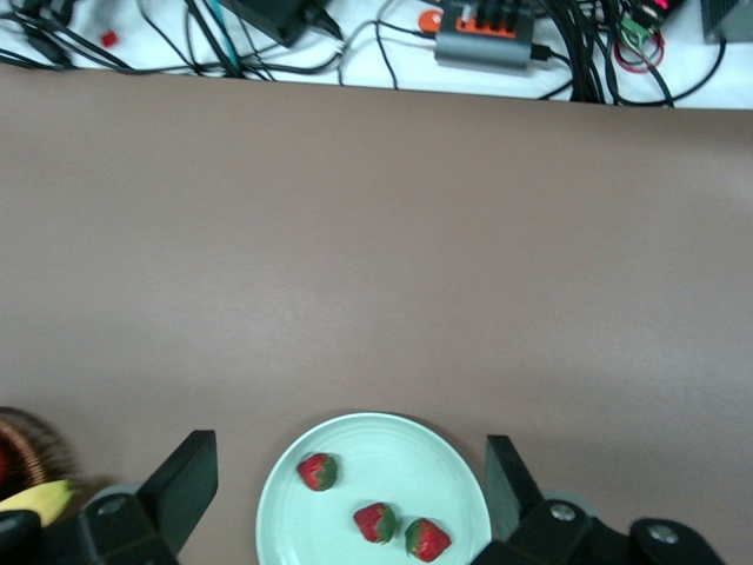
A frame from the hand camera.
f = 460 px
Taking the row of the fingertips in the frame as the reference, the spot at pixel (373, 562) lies below it.
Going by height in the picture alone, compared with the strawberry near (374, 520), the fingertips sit higher.
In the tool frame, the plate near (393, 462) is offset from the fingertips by 2 cm to the right, 12 cm down and 24 cm forward.
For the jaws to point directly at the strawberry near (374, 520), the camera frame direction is down.
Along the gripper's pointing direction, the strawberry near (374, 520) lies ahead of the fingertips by 20 cm.
